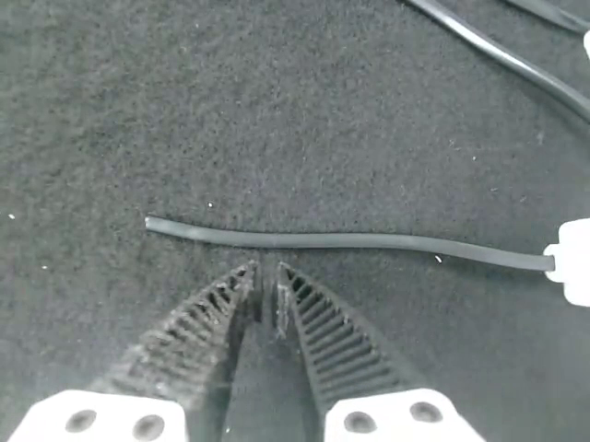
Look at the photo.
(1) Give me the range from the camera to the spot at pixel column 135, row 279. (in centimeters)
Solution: Approximately 15.4 centimeters.
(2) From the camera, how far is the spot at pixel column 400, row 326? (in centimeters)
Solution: Approximately 15.9 centimeters.
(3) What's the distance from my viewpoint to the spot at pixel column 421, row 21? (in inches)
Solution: Approximately 6.6 inches.
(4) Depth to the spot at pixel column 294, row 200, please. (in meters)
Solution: Approximately 0.160 meters.
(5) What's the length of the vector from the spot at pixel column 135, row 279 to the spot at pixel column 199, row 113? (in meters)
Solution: Approximately 0.067 meters.
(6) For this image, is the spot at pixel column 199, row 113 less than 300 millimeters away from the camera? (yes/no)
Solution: Yes.
